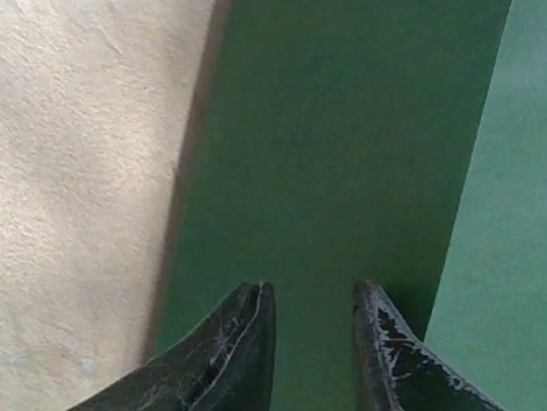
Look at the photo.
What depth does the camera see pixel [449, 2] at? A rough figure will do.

0.14 m.

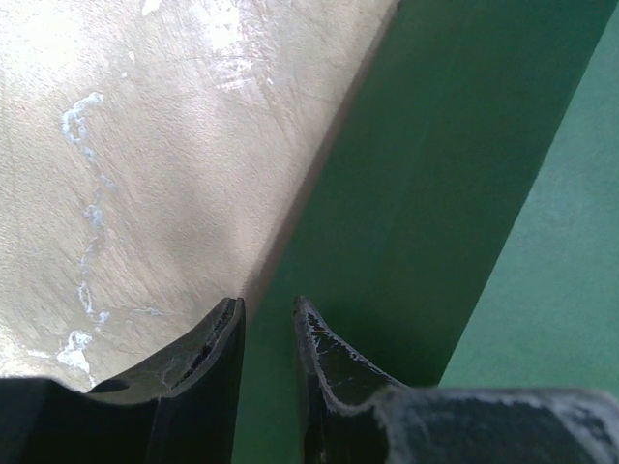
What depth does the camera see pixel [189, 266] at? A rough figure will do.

0.17 m.

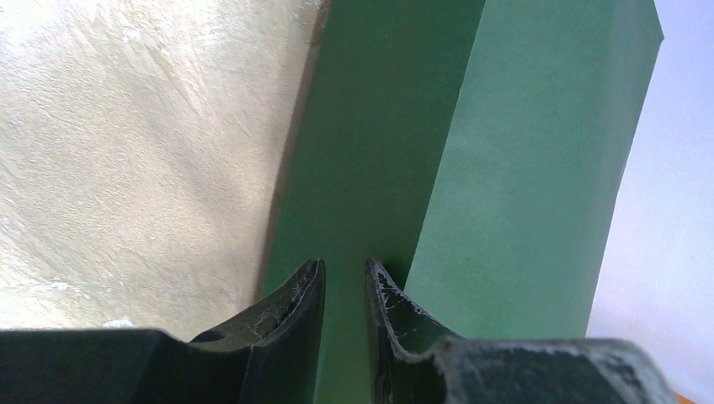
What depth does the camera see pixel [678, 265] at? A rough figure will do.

0.42 m.

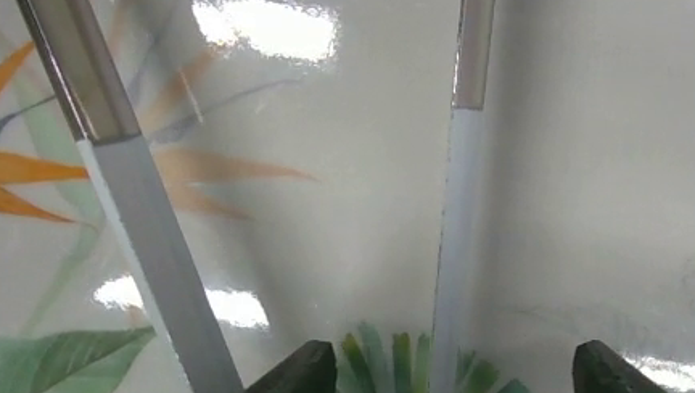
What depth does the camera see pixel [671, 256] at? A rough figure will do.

0.14 m.

